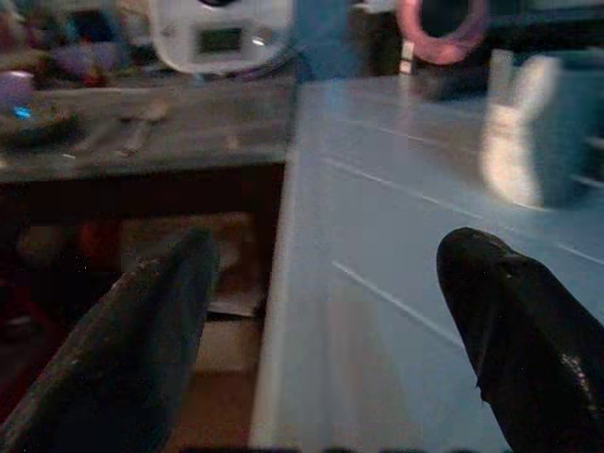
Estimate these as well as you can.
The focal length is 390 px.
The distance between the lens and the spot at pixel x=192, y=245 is 85 millimetres.
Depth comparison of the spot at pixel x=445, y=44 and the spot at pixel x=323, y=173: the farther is the spot at pixel x=445, y=44.
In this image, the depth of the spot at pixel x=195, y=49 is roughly 762 millimetres.
